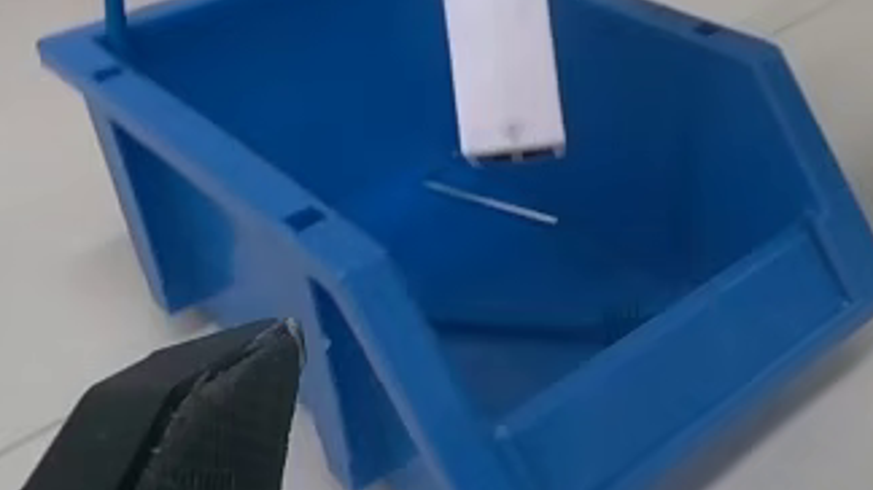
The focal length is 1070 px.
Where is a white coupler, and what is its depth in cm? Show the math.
Pixel: (497, 52)
Edge pixels: (451, 54), (552, 42)
Size in pixels = sqrt((552 - 451)^2 + (54 - 42)^2) = 102 px
Actual size ≈ 1.7 cm
Distance from the camera = focal length * actual size / size in pixels = 1070 * 1.7 / 102 = 17.8 cm
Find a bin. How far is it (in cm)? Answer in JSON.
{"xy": [661, 324], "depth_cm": 21.1}
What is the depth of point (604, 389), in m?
0.200
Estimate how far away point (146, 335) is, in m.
0.281
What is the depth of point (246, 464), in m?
0.087
